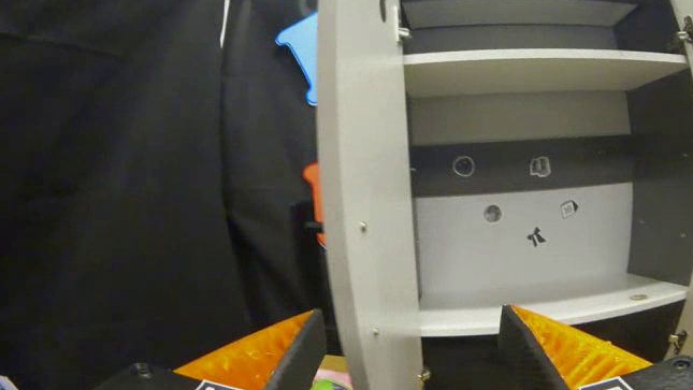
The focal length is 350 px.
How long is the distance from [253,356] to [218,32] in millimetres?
1024

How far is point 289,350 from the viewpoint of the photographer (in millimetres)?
116

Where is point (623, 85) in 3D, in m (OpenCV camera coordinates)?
(0.511, -0.228, 0.457)

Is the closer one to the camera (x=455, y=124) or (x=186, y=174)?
(x=455, y=124)

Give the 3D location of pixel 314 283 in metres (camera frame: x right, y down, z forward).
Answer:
(-0.099, 0.285, 0.957)

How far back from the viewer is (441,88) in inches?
21.27

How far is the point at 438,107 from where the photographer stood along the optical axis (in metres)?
0.65

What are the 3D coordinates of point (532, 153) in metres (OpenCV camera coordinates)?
(0.368, -0.091, 0.608)

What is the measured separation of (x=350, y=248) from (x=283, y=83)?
826 millimetres

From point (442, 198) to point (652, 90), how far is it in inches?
19.25

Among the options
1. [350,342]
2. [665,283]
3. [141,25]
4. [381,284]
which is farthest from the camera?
[141,25]

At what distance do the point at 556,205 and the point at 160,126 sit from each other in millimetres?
937

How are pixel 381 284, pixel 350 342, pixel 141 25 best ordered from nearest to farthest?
pixel 350 342, pixel 381 284, pixel 141 25

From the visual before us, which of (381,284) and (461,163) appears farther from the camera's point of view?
(461,163)

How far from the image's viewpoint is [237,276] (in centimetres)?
94.7

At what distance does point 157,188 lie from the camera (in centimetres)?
76.3

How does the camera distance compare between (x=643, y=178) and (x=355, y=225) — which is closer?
(x=355, y=225)

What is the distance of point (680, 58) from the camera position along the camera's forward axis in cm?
27.5

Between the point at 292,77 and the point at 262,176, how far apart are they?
321 millimetres

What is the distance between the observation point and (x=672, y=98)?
1.144 feet

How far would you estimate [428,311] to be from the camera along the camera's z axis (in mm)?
564

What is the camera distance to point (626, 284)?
485mm

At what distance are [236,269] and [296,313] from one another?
22.8 centimetres
